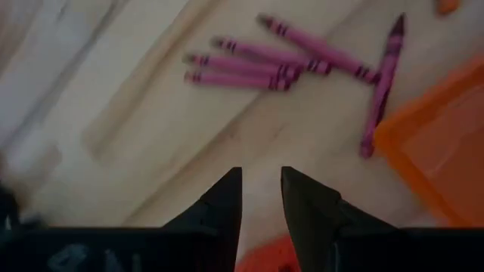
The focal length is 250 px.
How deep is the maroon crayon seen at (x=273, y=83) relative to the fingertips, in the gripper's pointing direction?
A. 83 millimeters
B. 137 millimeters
A.
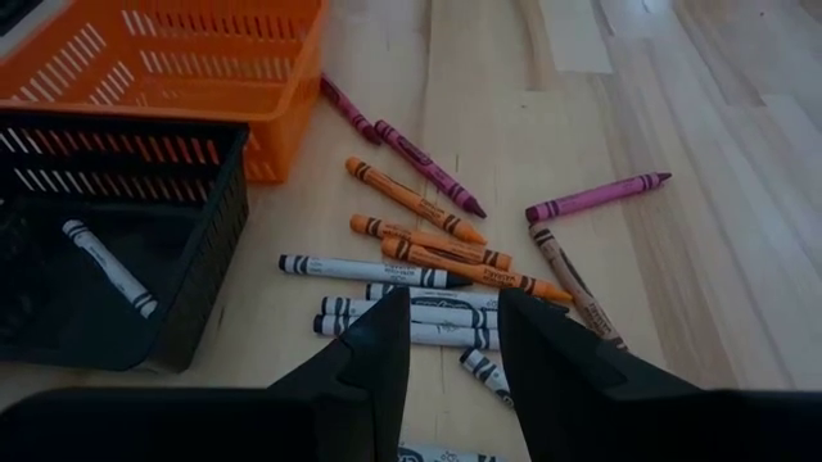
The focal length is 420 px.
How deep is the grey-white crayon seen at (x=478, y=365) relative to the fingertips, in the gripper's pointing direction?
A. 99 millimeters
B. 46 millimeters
B.
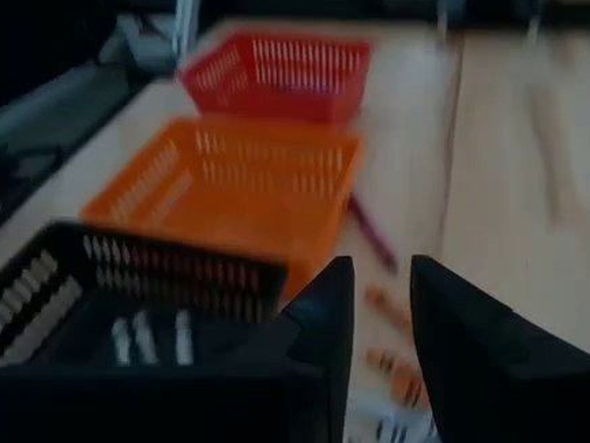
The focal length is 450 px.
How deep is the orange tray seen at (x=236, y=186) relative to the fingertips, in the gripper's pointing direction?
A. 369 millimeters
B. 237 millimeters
B.
